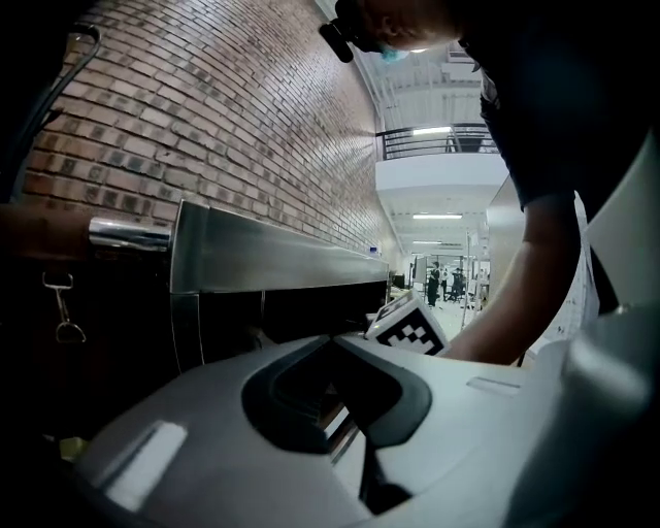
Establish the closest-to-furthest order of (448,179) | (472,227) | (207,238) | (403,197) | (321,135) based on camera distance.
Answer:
1. (207,238)
2. (321,135)
3. (448,179)
4. (403,197)
5. (472,227)

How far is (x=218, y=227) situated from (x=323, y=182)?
1.165 meters

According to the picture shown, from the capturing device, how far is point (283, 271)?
195 mm

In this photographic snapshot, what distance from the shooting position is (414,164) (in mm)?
2230

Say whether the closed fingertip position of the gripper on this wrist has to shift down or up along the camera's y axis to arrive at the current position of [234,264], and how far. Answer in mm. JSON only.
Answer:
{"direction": "up", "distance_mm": 51}

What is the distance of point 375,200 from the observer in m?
2.585

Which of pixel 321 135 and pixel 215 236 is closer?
pixel 215 236

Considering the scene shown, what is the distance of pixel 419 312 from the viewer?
0.129 m

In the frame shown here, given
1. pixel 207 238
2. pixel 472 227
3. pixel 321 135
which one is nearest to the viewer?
pixel 207 238

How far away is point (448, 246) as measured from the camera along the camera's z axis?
415.1 centimetres

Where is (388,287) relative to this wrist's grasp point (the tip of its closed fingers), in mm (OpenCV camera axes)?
(297, 78, 668)

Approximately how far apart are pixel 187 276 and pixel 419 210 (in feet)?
13.300

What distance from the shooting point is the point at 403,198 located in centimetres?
274.4

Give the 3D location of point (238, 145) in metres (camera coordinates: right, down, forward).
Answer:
(-0.397, -0.509, 0.529)

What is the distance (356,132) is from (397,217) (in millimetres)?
2471

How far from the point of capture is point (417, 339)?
126mm

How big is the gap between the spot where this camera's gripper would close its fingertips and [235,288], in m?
0.112

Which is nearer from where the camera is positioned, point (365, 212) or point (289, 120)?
point (289, 120)

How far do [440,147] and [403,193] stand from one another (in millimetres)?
1260

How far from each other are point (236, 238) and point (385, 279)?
0.647 metres

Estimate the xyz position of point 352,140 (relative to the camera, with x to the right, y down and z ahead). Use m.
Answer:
(0.271, -1.470, 1.595)

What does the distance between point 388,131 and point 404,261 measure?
3.786 meters

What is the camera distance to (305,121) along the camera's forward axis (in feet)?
2.895

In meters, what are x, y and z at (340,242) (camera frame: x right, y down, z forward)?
(0.103, -0.180, 1.437)

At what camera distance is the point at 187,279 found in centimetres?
10.4

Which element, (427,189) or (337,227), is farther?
(427,189)

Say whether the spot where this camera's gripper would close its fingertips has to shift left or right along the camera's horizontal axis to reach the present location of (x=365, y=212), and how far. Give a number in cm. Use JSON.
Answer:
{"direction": "right", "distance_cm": 48.8}
